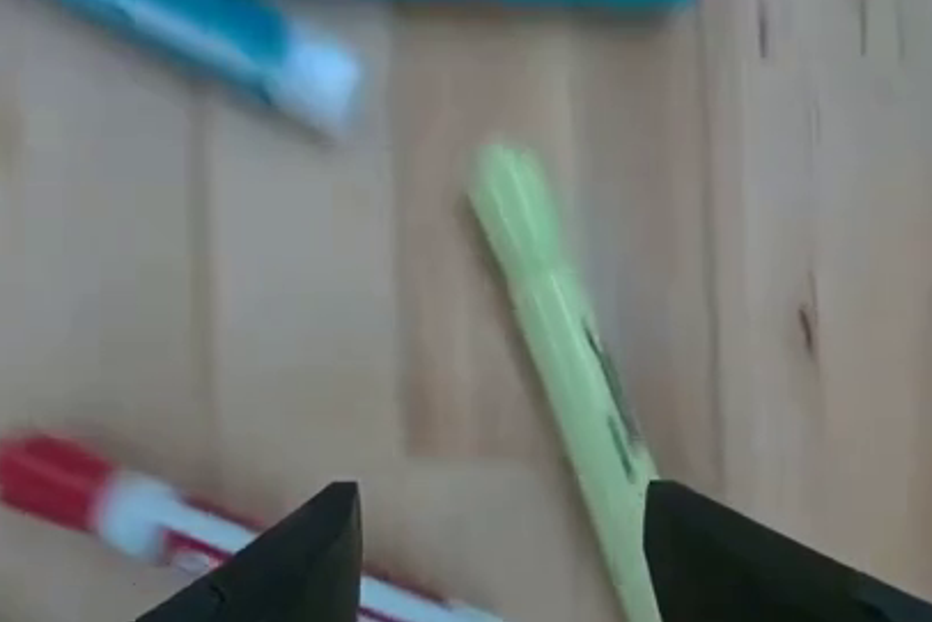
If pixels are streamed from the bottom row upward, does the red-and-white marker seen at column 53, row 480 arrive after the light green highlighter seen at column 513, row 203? no
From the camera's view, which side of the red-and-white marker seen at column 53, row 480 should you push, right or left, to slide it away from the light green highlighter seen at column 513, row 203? right
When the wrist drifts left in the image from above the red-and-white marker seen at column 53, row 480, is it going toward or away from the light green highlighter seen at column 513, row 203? away from
